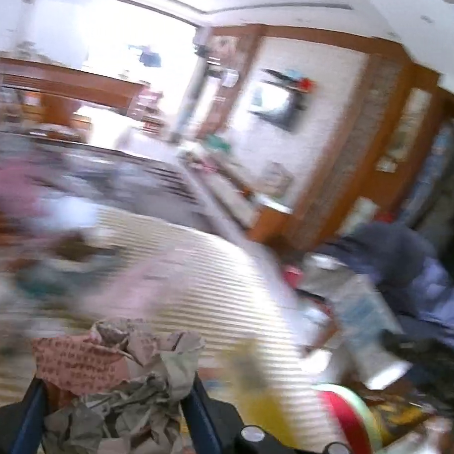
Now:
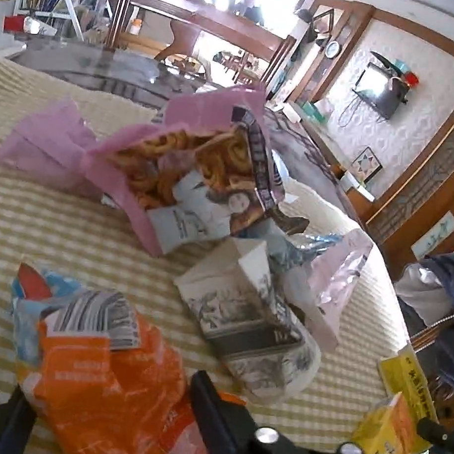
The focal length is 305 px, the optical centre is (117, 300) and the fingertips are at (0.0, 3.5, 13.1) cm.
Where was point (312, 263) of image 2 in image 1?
[106, 281]
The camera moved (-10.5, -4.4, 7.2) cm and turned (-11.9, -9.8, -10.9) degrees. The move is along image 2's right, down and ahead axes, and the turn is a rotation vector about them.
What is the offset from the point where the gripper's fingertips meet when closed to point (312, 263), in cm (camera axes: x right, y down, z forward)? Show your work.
Match in image 1: (106, 281)
Lens distortion: too large to triangulate
Estimated depth: about 20.7 cm
Right of the camera: about 15.6 cm
Down from the camera: about -2.9 cm
Offset = (right, down, depth) - fingertips = (15.6, -2.9, 20.7) - (0.0, 3.5, 13.1) = (15.6, -6.4, 7.6) cm
If I closed now, would that point be between the fingertips? no
